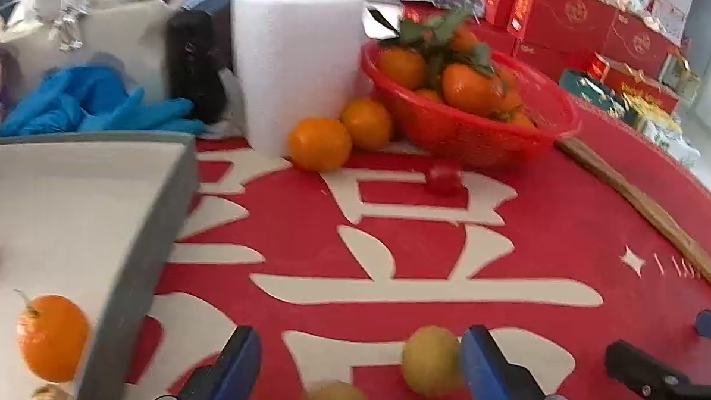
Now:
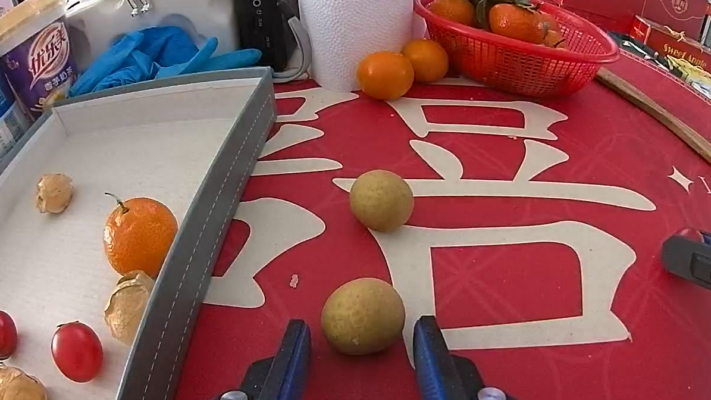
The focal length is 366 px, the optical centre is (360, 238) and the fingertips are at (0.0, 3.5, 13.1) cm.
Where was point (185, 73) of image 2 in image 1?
[109, 129]
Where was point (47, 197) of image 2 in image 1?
out of view
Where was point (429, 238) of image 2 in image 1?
[350, 354]
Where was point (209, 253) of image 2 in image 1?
[121, 363]
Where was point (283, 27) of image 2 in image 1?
[214, 78]
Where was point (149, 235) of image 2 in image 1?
[61, 344]
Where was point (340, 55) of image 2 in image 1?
[274, 112]
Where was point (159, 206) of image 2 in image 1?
[71, 307]
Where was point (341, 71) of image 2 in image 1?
[274, 131]
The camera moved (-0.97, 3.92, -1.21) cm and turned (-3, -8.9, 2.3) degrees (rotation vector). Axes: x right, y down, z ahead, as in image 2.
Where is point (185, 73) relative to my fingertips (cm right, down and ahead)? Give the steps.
Match in image 1: (109, 129)
Lens distortion: too large to triangulate
Depth by eye ≈ 20.7 cm
Right of the camera ≈ -11.6 cm
Down from the camera ≈ -11.0 cm
Offset = (right, down, depth) - fingertips = (-11.6, -11.0, 20.7) - (0.0, 3.5, 13.1) = (-11.6, -14.5, 7.6) cm
Between the fingers? no
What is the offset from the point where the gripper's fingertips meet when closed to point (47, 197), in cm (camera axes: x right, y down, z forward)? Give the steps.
Match in image 1: out of view, so can't triangulate
Depth by eye ≈ 15.8 cm
Right of the camera ≈ -18.7 cm
Down from the camera ≈ -2.4 cm
Offset = (right, down, depth) - fingertips = (-18.7, -2.4, 15.8) - (0.0, 3.5, 13.1) = (-18.7, -5.9, 2.7) cm
Between the fingers? no
